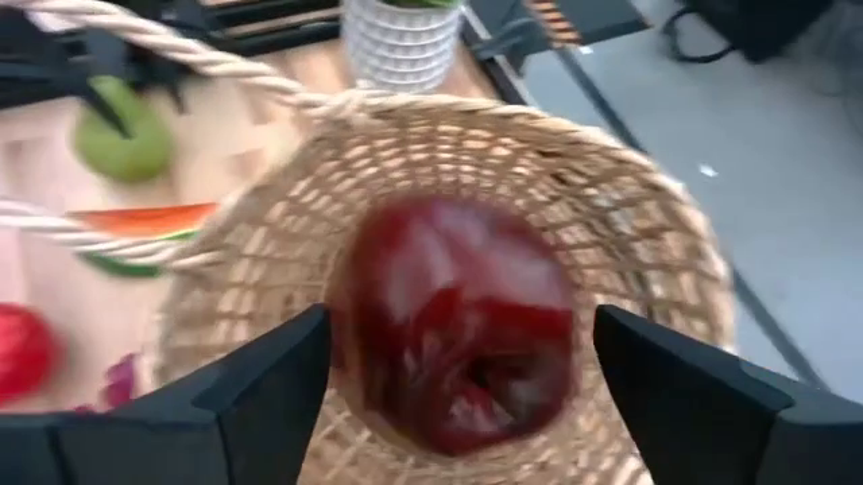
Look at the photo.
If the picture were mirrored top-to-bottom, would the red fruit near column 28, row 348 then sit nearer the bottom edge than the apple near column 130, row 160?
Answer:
no
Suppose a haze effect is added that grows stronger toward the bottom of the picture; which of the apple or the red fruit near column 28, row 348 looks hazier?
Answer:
the red fruit
